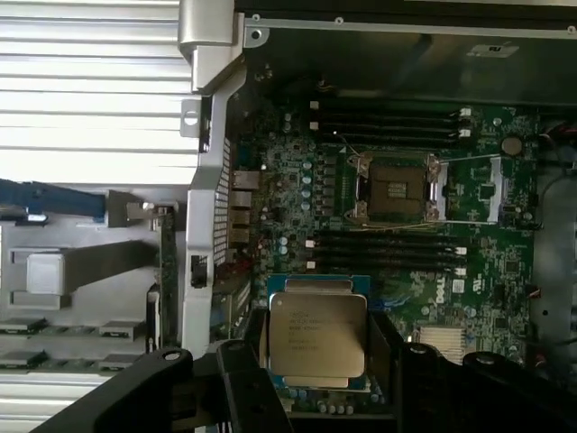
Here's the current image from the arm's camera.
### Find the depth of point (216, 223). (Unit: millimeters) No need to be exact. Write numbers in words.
Two hundred thirty-three millimetres.

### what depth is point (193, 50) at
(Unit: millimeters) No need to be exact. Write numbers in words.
Two hundred twenty-three millimetres.

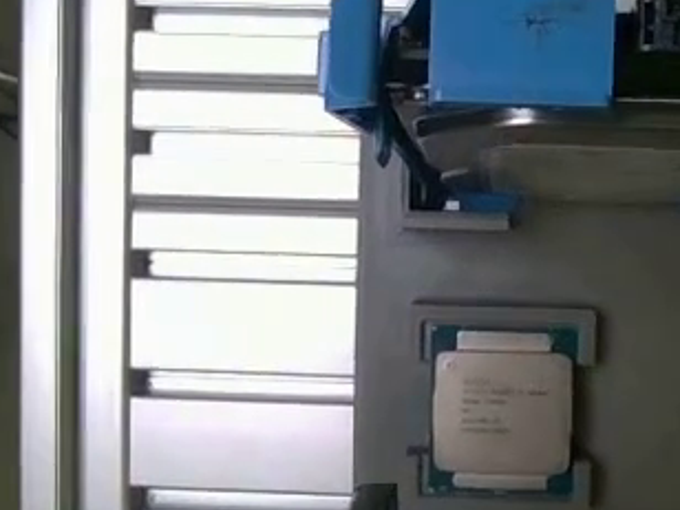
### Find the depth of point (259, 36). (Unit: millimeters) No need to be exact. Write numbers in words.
Two hundred eighty-nine millimetres.

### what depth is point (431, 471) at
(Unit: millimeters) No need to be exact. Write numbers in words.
Two hundred sixty-seven millimetres.

